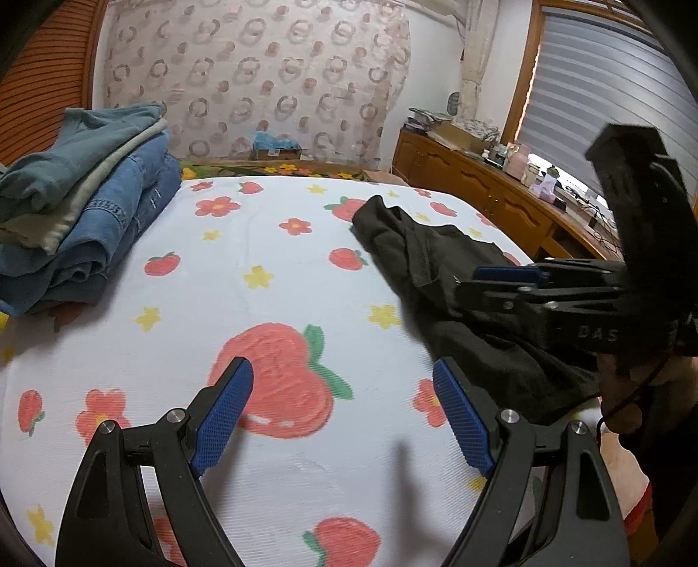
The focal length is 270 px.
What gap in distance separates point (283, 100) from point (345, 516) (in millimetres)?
2037

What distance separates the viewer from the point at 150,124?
0.608 ft

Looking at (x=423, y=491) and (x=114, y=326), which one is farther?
(x=114, y=326)

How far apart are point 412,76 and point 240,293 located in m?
2.311

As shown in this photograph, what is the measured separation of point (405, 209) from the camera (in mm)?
363

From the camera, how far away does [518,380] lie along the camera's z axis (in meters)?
0.139

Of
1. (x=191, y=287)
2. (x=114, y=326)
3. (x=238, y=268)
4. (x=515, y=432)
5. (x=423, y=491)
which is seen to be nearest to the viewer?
(x=515, y=432)

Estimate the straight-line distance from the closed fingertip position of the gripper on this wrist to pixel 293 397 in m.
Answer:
0.036

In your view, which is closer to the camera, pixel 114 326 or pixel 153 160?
pixel 114 326

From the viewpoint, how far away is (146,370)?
0.404ft

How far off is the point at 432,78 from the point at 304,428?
250.7 cm

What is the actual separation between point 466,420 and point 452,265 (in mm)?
196

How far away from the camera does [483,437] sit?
63 millimetres

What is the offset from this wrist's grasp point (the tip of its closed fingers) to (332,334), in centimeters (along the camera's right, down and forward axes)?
(-0.7, -0.7, 4.6)

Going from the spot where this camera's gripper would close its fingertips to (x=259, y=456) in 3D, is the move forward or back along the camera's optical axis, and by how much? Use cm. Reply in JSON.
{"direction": "back", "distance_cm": 2.2}

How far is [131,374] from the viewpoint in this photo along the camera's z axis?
0.118 m

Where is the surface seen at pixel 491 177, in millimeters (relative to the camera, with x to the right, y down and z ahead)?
(812, -632, 1210)

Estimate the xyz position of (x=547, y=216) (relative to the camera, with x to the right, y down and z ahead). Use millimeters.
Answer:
(934, -348, 926)

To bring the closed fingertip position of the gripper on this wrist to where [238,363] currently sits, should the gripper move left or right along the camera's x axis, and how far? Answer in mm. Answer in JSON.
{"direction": "left", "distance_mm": 44}

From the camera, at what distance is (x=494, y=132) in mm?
1407

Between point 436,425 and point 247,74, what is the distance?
2.027 metres

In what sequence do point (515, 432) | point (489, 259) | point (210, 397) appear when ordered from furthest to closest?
point (489, 259) > point (210, 397) > point (515, 432)

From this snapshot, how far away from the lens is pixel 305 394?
141mm

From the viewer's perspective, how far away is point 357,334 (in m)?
0.181

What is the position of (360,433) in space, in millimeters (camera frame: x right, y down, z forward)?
(9, 75, 129)

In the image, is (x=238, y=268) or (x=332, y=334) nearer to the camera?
(x=332, y=334)

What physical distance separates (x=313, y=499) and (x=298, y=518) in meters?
0.013
